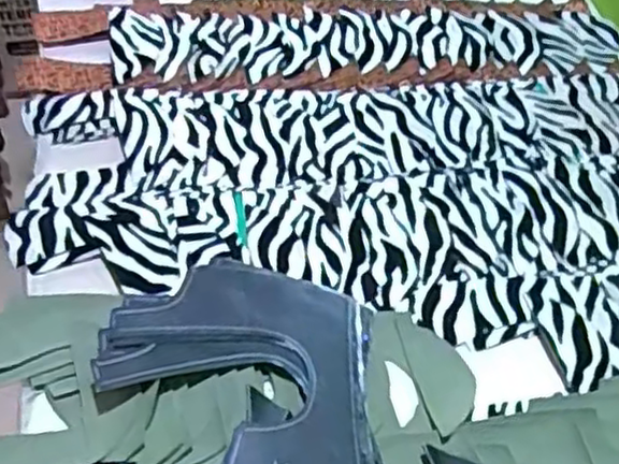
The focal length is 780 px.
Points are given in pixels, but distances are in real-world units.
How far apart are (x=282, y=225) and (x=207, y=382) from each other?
15.8cm

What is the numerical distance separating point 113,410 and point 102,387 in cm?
2.2

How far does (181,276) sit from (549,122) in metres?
0.390

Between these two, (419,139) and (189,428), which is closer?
(189,428)

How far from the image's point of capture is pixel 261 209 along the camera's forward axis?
0.659m

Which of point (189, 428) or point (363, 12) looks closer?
point (189, 428)

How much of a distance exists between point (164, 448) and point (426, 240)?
27.1 cm

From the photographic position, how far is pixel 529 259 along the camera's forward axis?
635 millimetres

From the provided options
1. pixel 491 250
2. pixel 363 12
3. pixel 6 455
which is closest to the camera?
pixel 6 455

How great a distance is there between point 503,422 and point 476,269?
0.138 meters

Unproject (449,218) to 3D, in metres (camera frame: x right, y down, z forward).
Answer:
(0.120, -0.011, 0.661)

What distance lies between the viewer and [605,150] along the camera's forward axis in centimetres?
72.9

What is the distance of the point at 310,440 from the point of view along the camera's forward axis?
50.9cm

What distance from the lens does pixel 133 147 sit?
696mm

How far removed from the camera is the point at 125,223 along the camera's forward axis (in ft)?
2.082

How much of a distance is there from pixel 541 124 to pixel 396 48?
17.0 cm

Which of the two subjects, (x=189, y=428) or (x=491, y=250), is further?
(x=491, y=250)

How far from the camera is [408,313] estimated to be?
23.78 inches

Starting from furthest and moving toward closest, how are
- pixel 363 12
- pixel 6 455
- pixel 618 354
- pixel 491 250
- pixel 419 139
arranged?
pixel 363 12 → pixel 419 139 → pixel 491 250 → pixel 618 354 → pixel 6 455

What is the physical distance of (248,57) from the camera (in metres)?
0.801

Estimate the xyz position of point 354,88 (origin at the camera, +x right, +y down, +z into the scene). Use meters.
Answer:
(0.044, -0.141, 0.771)

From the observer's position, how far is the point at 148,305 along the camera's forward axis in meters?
0.569

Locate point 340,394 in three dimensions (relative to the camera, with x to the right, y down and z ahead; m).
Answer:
(0.021, 0.113, 0.533)
